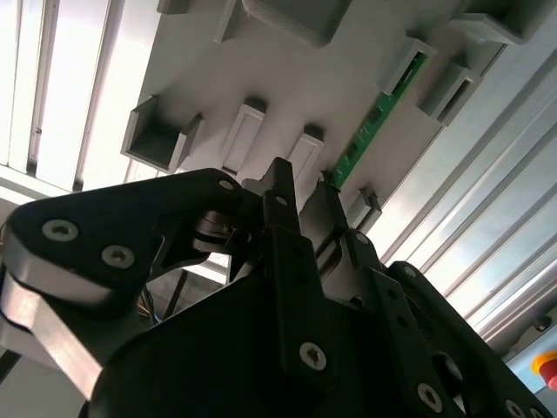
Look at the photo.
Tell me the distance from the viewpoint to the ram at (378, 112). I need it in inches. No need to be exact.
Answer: 9 inches
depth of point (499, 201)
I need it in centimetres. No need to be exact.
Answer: 29 centimetres
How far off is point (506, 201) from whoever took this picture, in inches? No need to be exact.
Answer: 11 inches
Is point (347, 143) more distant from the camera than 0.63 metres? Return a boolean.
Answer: false
